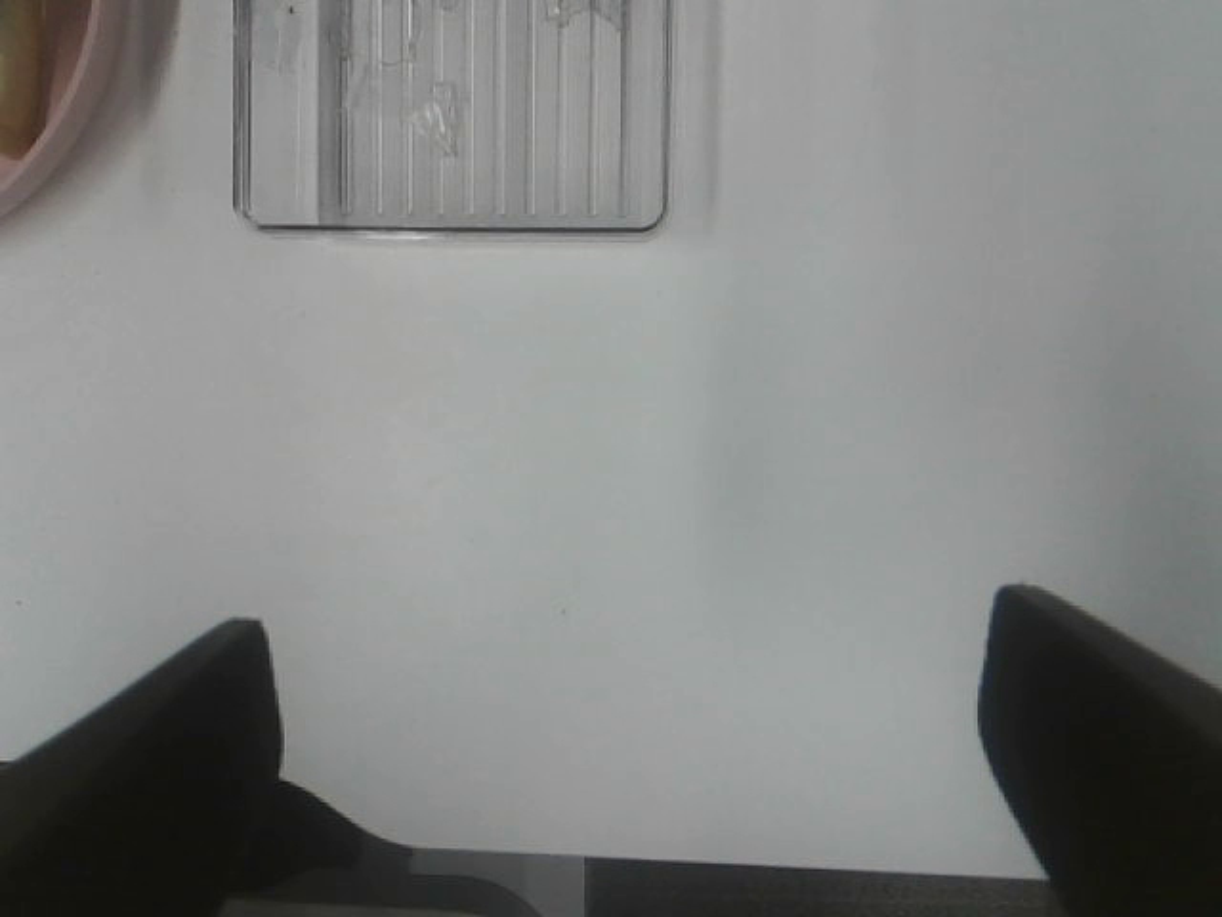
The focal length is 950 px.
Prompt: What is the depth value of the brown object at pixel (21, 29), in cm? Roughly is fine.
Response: 33cm.

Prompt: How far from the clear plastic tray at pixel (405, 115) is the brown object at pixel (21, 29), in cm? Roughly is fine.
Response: 13cm.

